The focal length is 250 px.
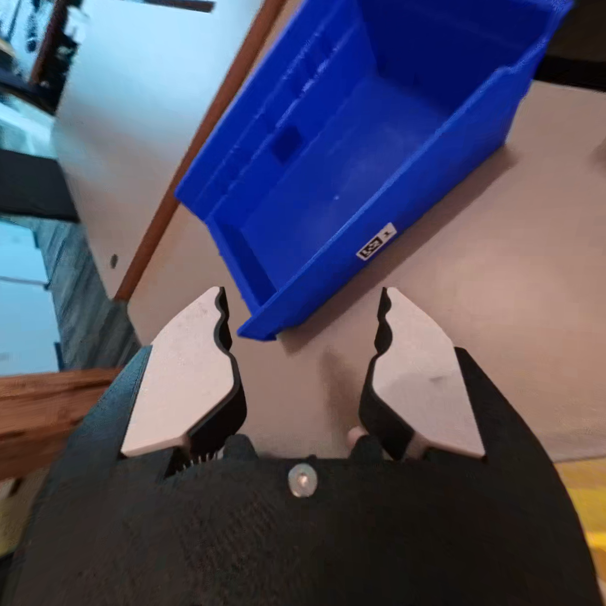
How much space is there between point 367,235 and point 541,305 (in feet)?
0.466

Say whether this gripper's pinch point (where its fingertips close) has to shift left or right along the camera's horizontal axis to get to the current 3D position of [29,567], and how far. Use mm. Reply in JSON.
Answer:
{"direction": "left", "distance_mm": 46}

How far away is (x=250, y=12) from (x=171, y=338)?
58.0 centimetres

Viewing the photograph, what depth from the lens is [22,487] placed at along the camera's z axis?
2858 mm

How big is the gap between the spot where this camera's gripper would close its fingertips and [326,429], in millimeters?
196

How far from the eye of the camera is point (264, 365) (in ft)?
1.091

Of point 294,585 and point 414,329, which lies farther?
point 414,329

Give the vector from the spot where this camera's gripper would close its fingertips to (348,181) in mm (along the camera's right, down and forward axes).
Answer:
(53, -135, 155)

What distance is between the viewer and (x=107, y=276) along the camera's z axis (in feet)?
1.916

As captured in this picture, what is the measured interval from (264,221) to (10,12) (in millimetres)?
4714

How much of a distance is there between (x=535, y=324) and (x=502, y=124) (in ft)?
0.499

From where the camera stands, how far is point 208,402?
6.9cm

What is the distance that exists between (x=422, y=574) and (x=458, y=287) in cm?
22.9

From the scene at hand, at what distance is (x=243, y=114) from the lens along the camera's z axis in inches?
11.01

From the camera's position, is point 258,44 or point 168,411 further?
point 258,44

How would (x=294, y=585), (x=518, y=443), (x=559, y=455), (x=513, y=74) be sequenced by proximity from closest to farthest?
(x=294, y=585) < (x=518, y=443) < (x=513, y=74) < (x=559, y=455)

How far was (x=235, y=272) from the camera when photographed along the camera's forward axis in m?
0.309

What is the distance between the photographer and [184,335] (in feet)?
0.301

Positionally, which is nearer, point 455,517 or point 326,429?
point 455,517

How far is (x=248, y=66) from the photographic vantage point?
435 mm

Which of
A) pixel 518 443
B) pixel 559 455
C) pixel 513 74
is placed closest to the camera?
pixel 518 443

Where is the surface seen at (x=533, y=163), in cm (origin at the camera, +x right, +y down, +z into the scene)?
(19.0, -11.5, 20.9)

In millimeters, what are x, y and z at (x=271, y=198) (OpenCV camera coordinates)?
(-44, -148, 361)

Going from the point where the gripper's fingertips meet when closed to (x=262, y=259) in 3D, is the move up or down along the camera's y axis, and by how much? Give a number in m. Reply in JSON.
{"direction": "up", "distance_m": 0.052}

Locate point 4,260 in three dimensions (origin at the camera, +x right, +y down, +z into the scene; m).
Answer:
(-3.871, -0.550, 3.295)

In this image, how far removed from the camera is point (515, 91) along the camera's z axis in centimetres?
16.1

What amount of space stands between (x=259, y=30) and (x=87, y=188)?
668 mm
